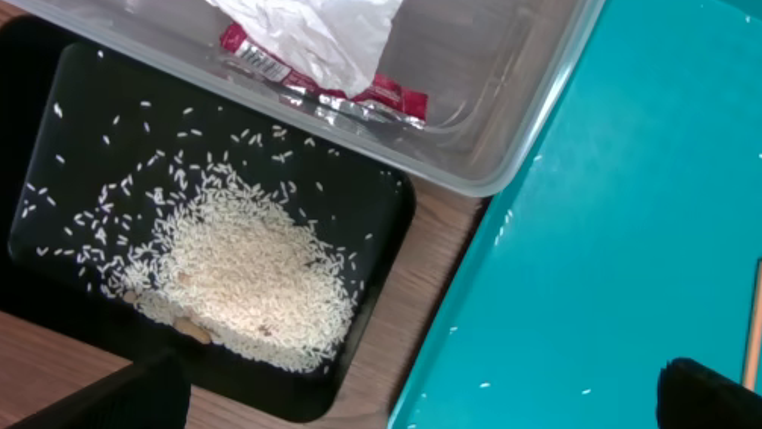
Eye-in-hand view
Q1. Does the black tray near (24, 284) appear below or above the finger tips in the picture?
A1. above

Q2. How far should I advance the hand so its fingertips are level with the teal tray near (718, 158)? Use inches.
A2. 9.5 in

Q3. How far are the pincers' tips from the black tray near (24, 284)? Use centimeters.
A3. 38.0 cm

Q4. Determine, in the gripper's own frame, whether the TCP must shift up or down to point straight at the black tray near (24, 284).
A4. down

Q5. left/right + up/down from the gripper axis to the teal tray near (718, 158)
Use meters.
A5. right: 0.199 m and down: 0.046 m

